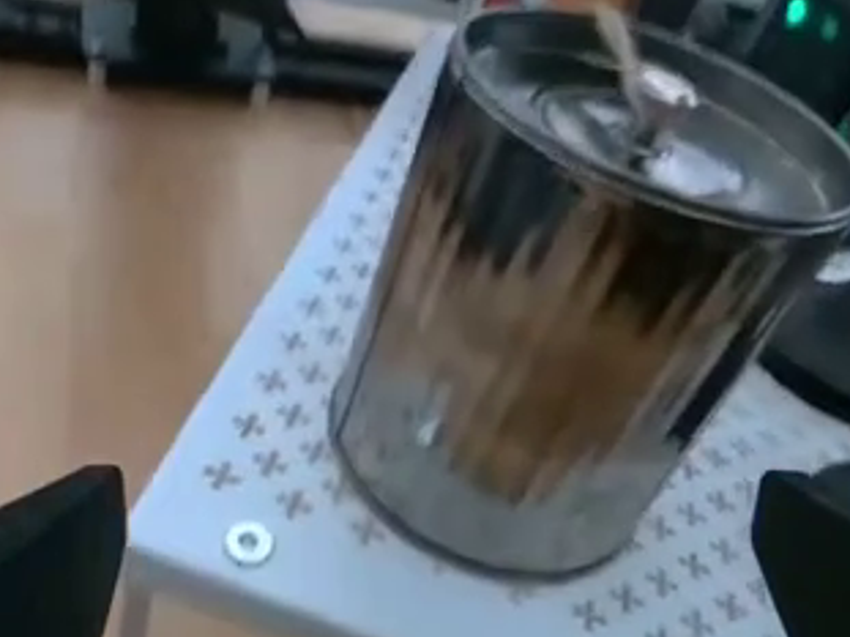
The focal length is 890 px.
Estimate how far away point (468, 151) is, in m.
0.144
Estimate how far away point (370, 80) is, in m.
0.637
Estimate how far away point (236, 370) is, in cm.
20.7
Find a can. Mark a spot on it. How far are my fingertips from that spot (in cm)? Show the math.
Where the fingertips would meet: at (454, 509), depth ≈ 10.9 cm
Can: at (619, 233), depth ≈ 13.6 cm
Forward = object depth − fingertip depth = 13.6 − 10.9 = 2.7 cm
Right of the fingertips ≈ 2.8 cm
Down from the fingertips ≈ -3.7 cm
Total distance = √(forward² + right² + down²) = √(2.7² + 2.8² + (-3.7)²) = 5.4 cm
